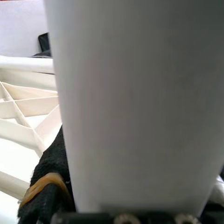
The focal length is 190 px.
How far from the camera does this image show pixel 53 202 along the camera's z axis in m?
0.063

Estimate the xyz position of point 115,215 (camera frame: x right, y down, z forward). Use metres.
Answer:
(0.001, 0.033, 0.060)

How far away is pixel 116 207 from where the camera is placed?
2.60 inches

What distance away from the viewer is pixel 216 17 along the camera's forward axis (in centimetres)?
3.9

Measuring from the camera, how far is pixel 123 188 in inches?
2.39

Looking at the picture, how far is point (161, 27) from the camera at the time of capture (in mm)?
39

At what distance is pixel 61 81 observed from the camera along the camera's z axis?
0.054 meters

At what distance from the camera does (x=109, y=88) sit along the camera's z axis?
0.046 m

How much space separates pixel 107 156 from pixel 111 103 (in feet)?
0.056

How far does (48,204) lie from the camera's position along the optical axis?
61mm

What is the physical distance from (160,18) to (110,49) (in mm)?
12

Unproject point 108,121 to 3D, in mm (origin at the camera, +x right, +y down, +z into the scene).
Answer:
(-1, 2, 50)

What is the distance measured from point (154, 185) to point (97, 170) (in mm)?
18

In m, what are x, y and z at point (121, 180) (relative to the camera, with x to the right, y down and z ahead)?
(0.003, 0.021, 0.059)

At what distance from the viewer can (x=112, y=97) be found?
47 millimetres

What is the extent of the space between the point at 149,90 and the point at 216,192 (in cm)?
4.8
